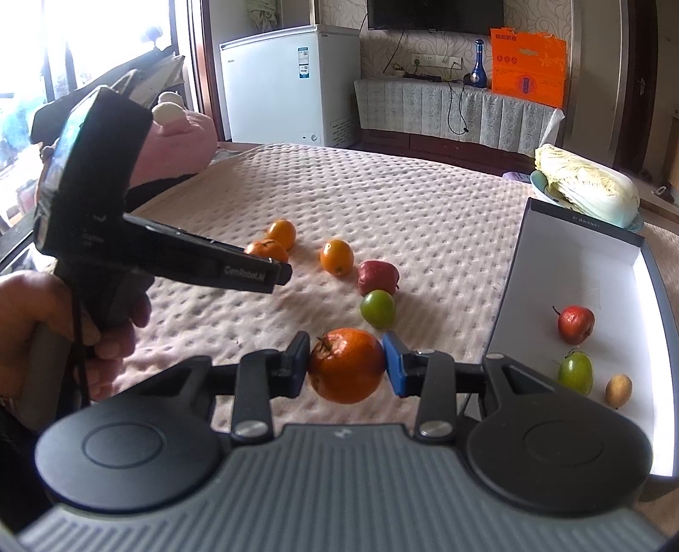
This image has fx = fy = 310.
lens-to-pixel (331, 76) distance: 1.67 meters.
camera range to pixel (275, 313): 0.26 meters.
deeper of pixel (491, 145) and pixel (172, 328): Pixel (491, 145).
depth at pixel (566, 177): 0.37 meters.
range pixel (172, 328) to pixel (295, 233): 0.16 meters.
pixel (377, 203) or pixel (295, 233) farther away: Pixel (377, 203).
